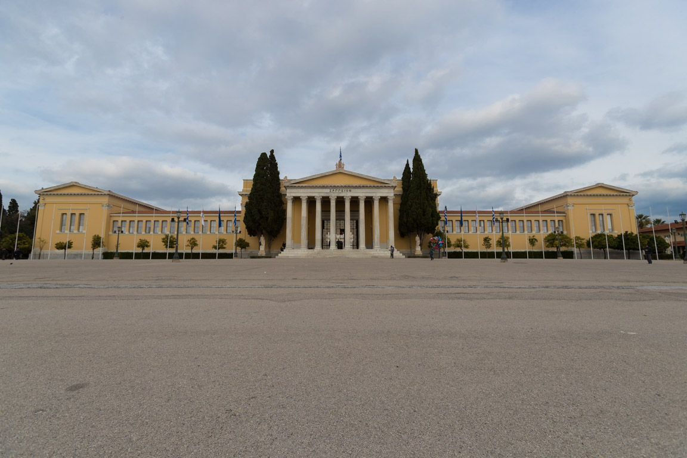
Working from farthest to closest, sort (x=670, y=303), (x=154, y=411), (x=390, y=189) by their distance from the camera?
(x=390, y=189) > (x=670, y=303) > (x=154, y=411)

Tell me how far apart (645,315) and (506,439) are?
520 cm

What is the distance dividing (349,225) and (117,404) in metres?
44.8

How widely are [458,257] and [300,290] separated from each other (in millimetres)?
40994

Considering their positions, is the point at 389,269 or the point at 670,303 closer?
the point at 670,303

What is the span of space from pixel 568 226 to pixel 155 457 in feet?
199

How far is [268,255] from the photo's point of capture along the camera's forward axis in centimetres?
4369

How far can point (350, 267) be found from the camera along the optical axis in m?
20.0

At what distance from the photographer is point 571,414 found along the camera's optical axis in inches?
91.0

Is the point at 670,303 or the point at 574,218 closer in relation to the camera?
the point at 670,303

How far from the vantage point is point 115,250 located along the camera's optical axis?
52.4 meters

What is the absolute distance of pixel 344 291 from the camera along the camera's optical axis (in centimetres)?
856

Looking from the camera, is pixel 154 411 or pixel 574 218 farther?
pixel 574 218

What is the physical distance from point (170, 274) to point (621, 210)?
206ft

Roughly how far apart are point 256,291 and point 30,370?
5.46 m

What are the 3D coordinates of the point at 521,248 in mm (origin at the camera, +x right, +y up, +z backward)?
(25685, -2883, -50438)

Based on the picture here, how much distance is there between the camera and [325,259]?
3403cm

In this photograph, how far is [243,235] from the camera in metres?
49.6

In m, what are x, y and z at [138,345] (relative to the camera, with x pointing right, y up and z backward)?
(-2.25, -1.28, -3.85)

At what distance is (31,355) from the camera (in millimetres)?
3486

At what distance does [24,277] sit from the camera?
41.7 ft

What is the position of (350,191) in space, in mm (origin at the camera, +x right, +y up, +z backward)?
(946, 4732, -44375)

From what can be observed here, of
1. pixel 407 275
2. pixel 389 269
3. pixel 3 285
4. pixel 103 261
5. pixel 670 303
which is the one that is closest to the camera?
pixel 670 303
